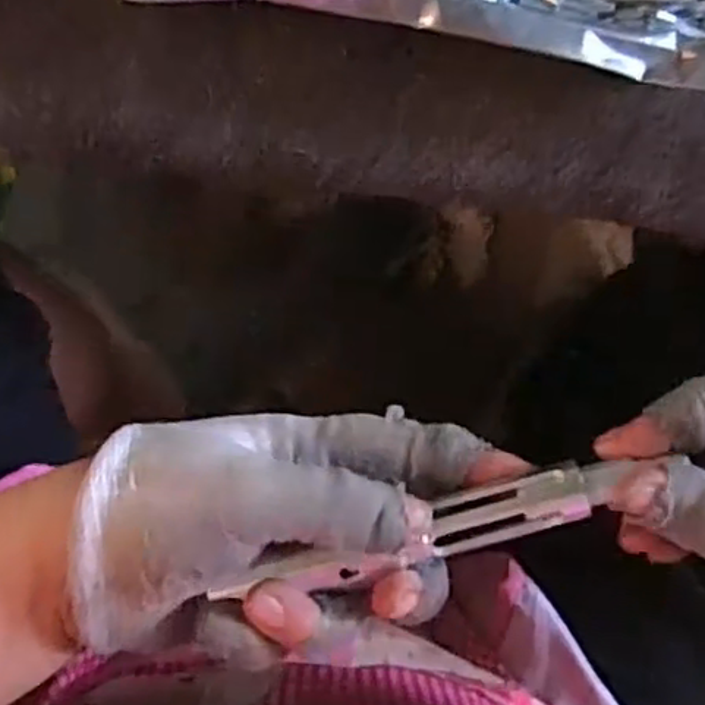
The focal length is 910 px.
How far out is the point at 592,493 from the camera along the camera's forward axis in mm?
269

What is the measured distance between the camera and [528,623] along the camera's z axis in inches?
17.58

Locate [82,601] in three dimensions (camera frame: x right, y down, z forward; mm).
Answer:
(-78, 71, 261)

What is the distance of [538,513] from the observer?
0.902 ft

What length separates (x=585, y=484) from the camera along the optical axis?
272mm

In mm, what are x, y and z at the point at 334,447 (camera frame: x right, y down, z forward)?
(-6, 30, 286)

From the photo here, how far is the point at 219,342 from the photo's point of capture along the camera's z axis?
89.5cm

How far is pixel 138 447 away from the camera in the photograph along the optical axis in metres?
0.262

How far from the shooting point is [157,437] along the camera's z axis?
266 mm

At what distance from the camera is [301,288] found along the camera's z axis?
903mm

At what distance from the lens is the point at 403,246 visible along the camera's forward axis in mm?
888
